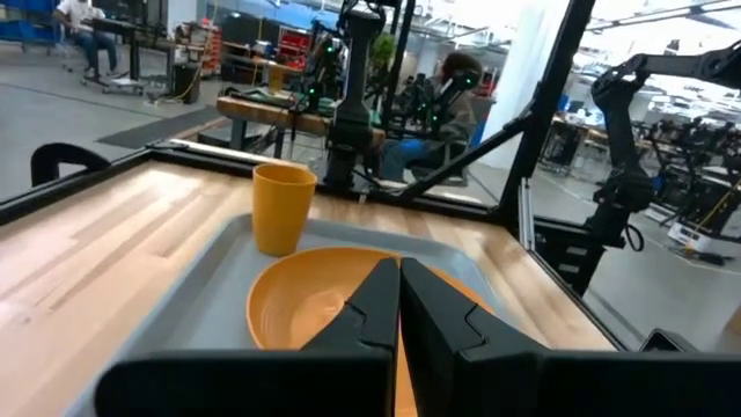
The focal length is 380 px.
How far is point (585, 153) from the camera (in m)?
5.537
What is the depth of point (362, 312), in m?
0.071
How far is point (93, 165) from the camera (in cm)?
57.3
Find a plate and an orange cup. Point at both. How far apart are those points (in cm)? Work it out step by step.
Plate: pixel (305, 285), depth ≈ 40.2 cm
Orange cup: pixel (284, 184), depth ≈ 44.3 cm
Gap across the image ≈ 11.5 cm
Depth gap = 44.3 - 40.2 = 4.1 cm
Total distance = √(gap across the image² + depth gap²) = √(11.5² + 4.1²) = 12.2 cm
